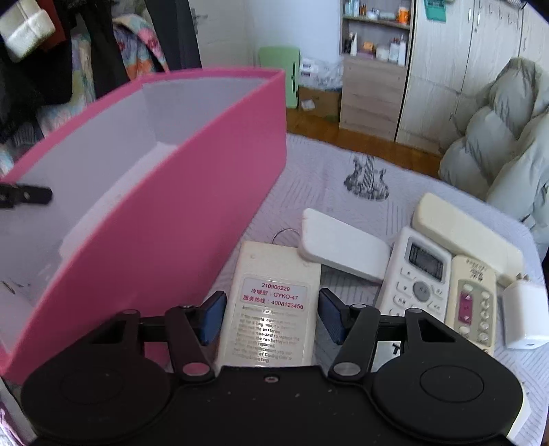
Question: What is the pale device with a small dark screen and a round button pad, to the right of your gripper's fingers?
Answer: A white remote control

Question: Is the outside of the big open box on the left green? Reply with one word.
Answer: Pink

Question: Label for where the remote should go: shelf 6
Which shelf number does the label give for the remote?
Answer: The label gives shelf 6 for the remote.

Question: checking depth order, the face-down cream remote at <275, 302> or point <90, 152> nearer the camera?
Answer: face-down cream remote at <275, 302>

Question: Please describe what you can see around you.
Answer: Several white and cream remotes lie on a pale tabletop, and a dark gripper is reaching around one of them. A large pink box with a white inside stands on the left. Behind the table are a wooden floor, some cabinets and a puffy grey-green item on the right.

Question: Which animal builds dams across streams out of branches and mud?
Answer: Beavers build dams across streams out of branches and mud.

